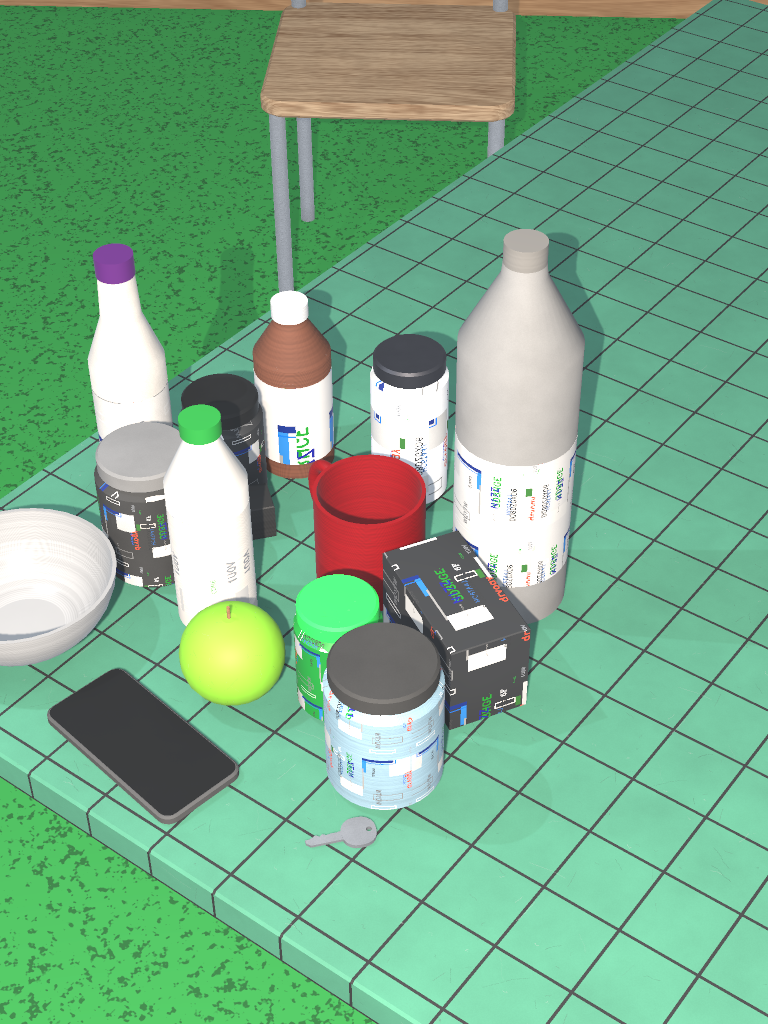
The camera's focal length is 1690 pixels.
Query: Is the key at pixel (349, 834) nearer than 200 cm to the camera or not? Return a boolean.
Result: True
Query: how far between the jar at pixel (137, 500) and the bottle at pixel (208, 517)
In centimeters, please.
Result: 8.0
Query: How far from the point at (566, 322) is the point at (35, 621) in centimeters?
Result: 46.5
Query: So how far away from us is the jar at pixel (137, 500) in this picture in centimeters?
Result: 125.4
